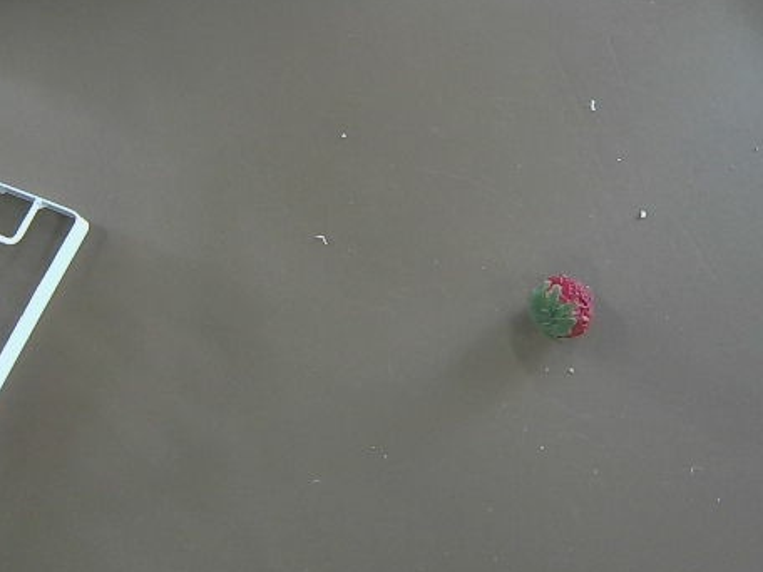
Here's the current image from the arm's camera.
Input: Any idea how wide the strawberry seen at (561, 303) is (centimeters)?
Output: About 3.0 cm.
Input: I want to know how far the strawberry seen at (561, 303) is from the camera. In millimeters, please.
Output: About 384 mm.
